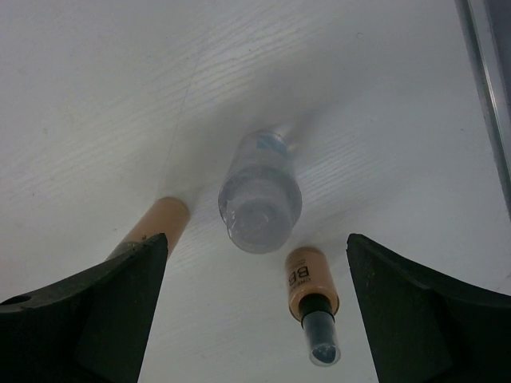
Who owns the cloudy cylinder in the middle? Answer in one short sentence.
I can't tell who owns it from a photo.

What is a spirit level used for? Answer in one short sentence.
It is used to check whether a surface is level or upright.

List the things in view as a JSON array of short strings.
["cloudy translucent cylinder", "tan cylinder", "tan cylinder with a dark band and a clear grey tip", "two gripper fingers", "pale surface", "metallic edge"]

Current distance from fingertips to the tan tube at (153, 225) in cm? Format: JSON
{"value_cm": 9.0}

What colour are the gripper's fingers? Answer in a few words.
Black

